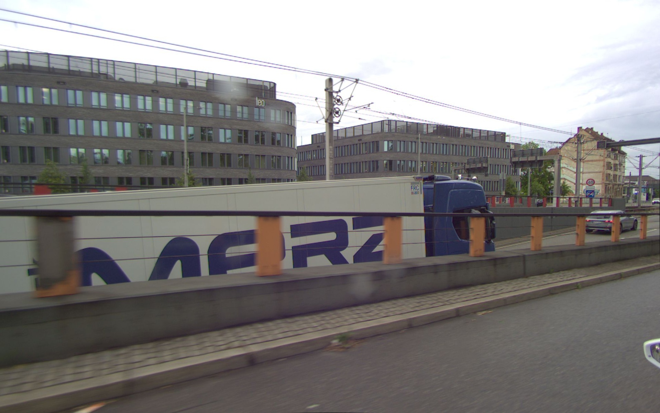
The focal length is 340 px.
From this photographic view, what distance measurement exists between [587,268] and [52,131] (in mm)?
56574

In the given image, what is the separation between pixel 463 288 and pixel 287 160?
53.7 m

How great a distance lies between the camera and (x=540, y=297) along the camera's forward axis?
596 centimetres

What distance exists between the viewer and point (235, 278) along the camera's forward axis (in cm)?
543

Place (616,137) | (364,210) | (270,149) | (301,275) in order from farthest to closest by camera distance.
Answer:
(270,149) > (616,137) > (364,210) > (301,275)

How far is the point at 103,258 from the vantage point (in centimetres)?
446

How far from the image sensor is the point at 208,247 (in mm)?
5145

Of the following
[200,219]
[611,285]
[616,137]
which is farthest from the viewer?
[616,137]

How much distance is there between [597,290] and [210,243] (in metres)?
7.48

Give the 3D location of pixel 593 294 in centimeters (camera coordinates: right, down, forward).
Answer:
(507, 160, 658)

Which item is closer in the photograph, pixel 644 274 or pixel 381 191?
pixel 381 191

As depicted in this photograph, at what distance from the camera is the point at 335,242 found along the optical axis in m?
6.35

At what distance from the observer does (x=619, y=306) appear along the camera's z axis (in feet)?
18.8

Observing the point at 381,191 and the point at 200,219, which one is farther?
the point at 381,191

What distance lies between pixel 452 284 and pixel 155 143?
5131cm

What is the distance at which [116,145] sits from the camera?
46240 millimetres

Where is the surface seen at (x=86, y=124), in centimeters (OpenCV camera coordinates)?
(-3273, -1076, 4495)

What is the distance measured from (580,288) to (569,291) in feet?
1.60

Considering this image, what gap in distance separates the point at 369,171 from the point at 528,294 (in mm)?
62542

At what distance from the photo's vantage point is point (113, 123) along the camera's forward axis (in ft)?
151

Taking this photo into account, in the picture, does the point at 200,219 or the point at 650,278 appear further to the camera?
the point at 650,278

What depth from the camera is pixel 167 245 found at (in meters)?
4.85

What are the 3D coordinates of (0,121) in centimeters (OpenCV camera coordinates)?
(-4188, -1061, 4264)
